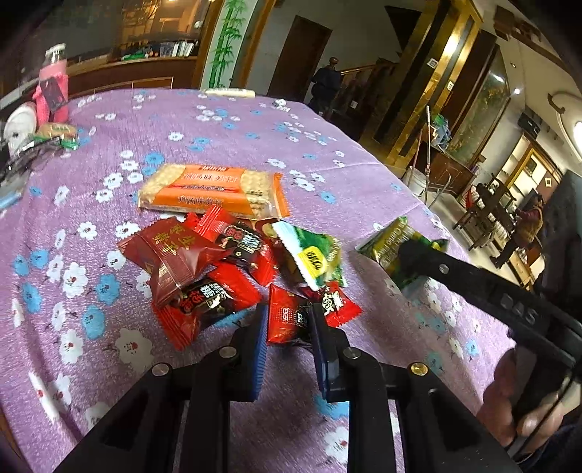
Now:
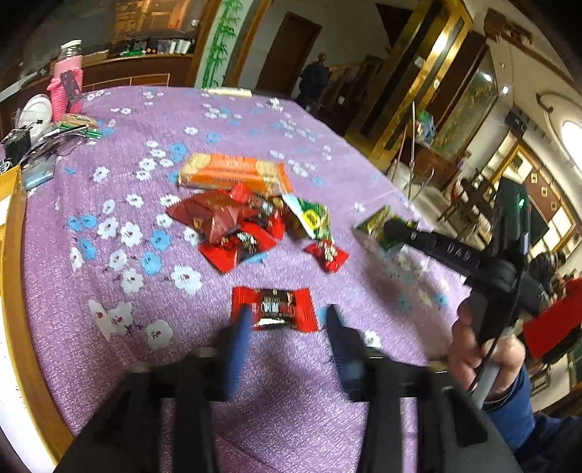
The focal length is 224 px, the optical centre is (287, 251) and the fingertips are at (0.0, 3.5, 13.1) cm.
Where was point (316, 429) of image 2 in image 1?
out of view
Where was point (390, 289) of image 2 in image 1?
[417, 345]
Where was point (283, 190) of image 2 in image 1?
[276, 213]
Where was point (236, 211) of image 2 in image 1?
[196, 254]
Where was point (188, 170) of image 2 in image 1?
[149, 188]
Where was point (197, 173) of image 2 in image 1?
[161, 193]
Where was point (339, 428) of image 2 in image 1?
out of view
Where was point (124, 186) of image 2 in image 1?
[79, 211]
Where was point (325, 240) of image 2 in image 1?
[333, 284]
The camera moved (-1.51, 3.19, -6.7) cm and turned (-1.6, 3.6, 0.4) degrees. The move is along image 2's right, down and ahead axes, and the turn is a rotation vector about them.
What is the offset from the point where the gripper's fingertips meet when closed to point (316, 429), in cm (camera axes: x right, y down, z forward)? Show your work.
In image 1: out of view, so can't triangulate
Depth by eye ≈ 11.1 cm
Right of the camera ≈ 1.9 cm
Down from the camera ≈ 11.7 cm
Offset = (right, down, depth) - fingertips = (1.9, 11.7, 11.1) - (0.0, 3.5, 13.1) = (1.9, 8.2, -2.0) cm
Between the fingers? no
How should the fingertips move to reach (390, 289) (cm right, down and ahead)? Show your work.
In image 1: (417, 345)
Lens distortion: too large to triangulate
Depth by eye ≈ 22.6 cm
Right of the camera ≈ 11.3 cm
Down from the camera ≈ 4.2 cm
Offset = (right, down, depth) - fingertips = (11.3, 4.2, 22.6) - (0.0, 3.5, 13.1) = (11.3, 0.7, 9.5) cm
Between the fingers? no
